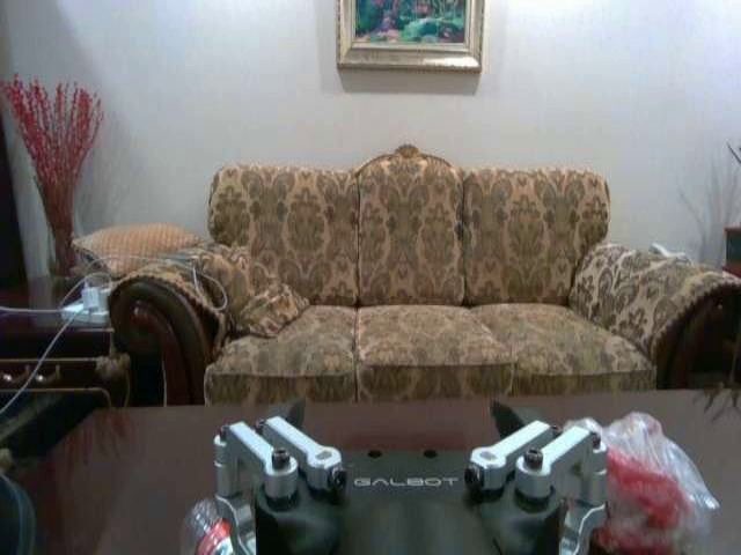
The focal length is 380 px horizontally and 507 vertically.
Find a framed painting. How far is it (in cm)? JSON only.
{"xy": [382, 34], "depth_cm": 205.7}
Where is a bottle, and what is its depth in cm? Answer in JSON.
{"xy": [204, 534], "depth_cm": 51.6}
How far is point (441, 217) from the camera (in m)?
1.916
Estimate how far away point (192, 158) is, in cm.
212.0
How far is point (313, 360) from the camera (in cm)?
134.2
